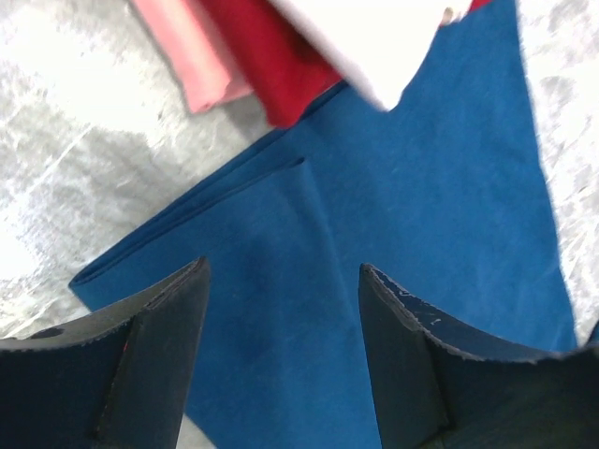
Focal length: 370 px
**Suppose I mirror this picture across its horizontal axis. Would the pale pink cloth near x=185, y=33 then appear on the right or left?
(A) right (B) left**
(B)

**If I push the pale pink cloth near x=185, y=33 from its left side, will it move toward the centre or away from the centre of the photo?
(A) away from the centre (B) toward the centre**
(B)

